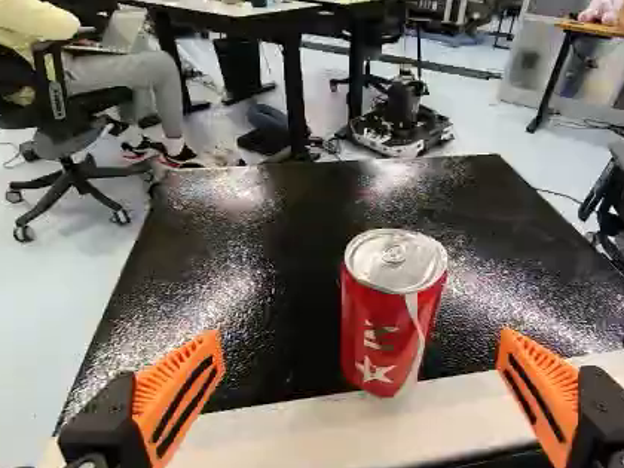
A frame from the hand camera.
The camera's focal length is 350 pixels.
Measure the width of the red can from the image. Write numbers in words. Five centimetres
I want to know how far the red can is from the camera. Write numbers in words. Eighteen centimetres
